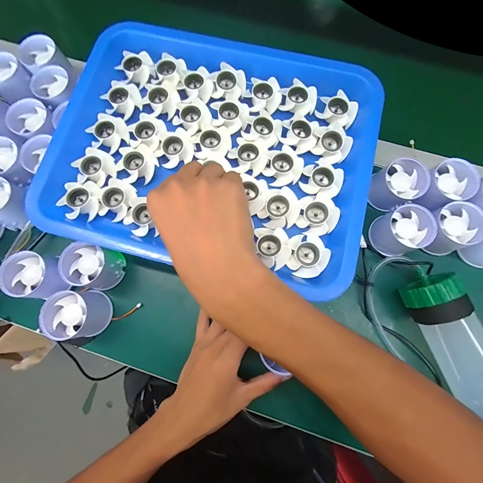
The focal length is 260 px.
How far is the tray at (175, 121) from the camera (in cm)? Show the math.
Edges: (60, 119), (368, 197)
Real span ≈ 36.6 cm
Span in pixels = √((368 − 60)² + (197 − 119)²) = 318 px
Depth = focal length × real span ÷ span in pixels = 260 × 36.6 ÷ 318 = 29.9 cm
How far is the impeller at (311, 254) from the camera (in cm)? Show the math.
Edges: (289, 257), (330, 257)
Real span ≈ 4.1 cm
Span in pixels = 330 − 289 = 41 px
Depth = focal length × real span ÷ span in pixels = 260 × 4.1 ÷ 41 = 26.0 cm
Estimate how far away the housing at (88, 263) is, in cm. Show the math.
Edges: (58, 261), (125, 272)
Real span ≈ 8.3 cm
Span in pixels = √((125 − 58)² + (272 − 261)²) = 68 px
Depth = focal length × real span ÷ span in pixels = 260 × 8.3 ÷ 68 = 31.7 cm
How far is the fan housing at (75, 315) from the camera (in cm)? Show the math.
Edges: (38, 316), (113, 315)
Real span ≈ 8.8 cm
Span in pixels = √((113 − 38)² + (316 − 315)²) = 75 px
Depth = focal length × real span ÷ span in pixels = 260 × 8.8 ÷ 75 = 30.5 cm
